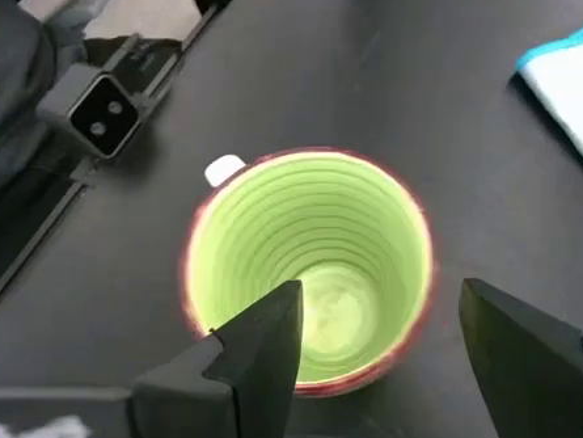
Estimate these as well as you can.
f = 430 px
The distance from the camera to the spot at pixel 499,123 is 0.271 metres.
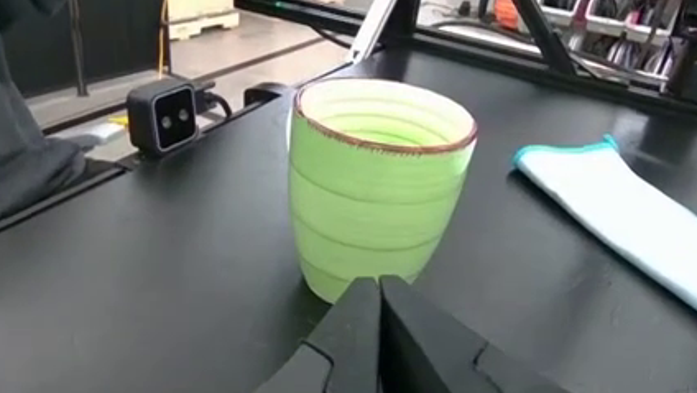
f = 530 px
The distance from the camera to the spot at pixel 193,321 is 0.269 metres.
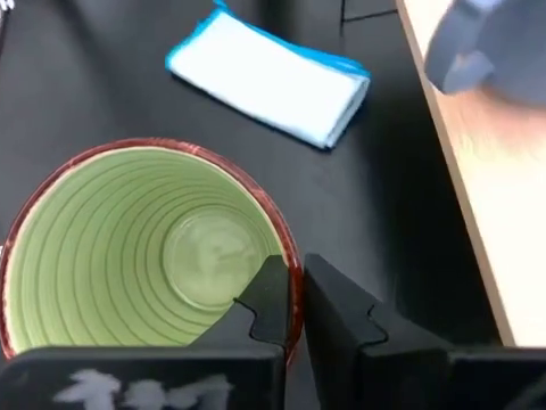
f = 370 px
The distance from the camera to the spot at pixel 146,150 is 0.109 metres.
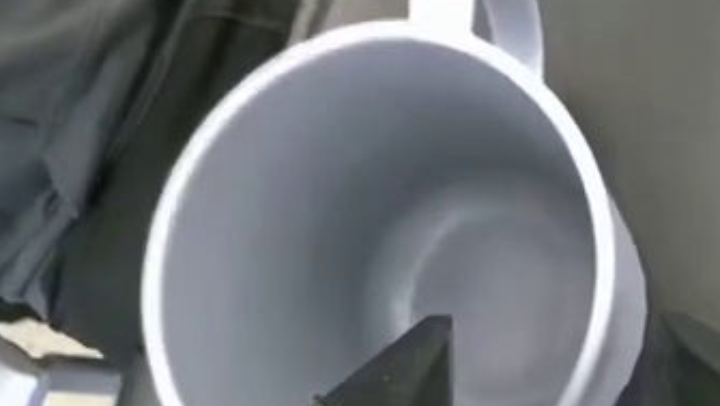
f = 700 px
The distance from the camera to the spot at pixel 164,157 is 0.592 metres.
